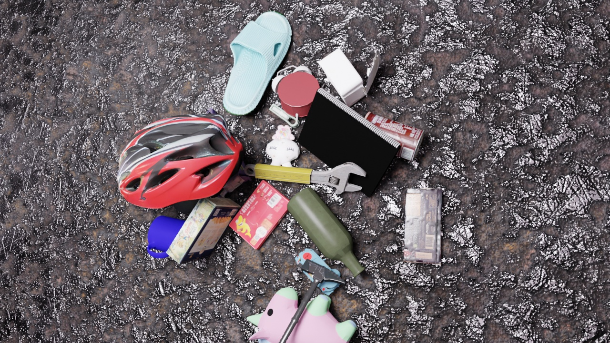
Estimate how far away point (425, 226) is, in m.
0.88
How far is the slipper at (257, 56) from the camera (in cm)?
100.1
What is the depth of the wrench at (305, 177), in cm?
94.3
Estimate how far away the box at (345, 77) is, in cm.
92.5
